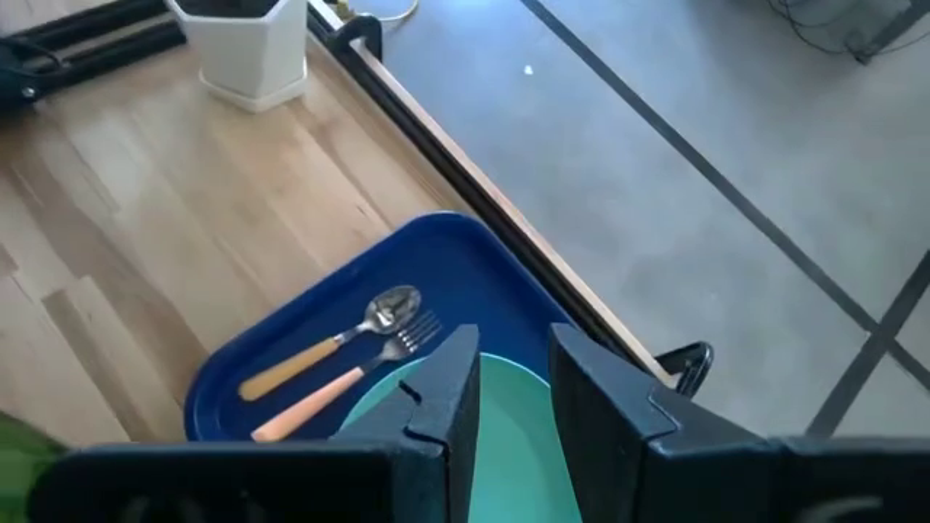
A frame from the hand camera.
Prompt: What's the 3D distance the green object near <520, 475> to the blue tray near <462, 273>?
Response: 21.8 cm

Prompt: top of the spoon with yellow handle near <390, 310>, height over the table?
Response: 1.6 cm

